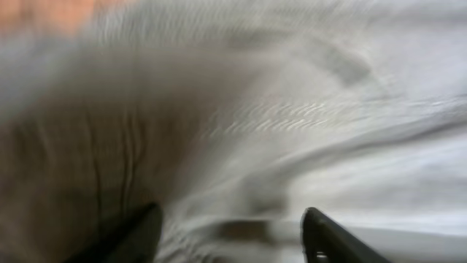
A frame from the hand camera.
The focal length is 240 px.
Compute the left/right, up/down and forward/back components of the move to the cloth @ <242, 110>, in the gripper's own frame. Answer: 0.5 centimetres to the right / 3.0 centimetres up / 4.1 centimetres forward
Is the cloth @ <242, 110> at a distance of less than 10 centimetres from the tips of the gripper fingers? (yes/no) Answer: Yes
